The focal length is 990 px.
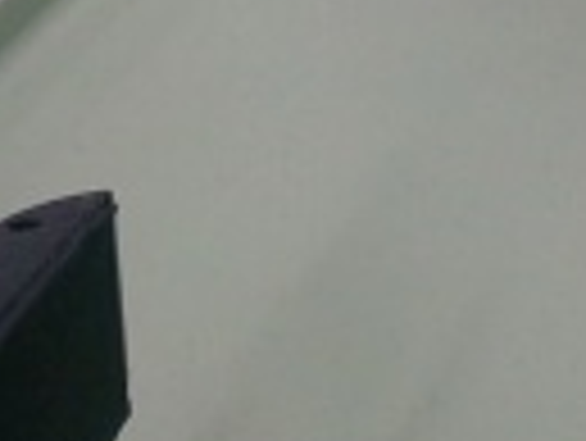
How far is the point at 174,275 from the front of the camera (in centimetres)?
21.3

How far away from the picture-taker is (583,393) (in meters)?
0.202

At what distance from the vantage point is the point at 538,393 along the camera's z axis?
0.202m

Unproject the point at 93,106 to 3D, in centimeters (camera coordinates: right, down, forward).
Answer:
(-4.6, -2.6, 23.2)

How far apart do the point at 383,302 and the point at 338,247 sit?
0.016 meters

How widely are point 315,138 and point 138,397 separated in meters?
0.072

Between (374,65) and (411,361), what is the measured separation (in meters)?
0.077

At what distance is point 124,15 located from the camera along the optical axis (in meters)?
0.246

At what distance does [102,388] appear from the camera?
0.096 metres

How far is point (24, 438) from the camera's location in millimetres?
79

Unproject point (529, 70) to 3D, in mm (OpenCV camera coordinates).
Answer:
(60, -38, 243)

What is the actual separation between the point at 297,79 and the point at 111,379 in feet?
0.494

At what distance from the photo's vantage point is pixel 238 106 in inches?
9.21

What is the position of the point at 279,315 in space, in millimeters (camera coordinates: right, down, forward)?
(-2, 20, 209)

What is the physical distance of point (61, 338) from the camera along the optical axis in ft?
0.283

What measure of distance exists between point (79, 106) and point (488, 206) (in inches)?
3.82

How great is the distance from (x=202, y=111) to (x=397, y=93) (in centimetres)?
4.7

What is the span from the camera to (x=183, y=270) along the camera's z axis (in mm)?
213
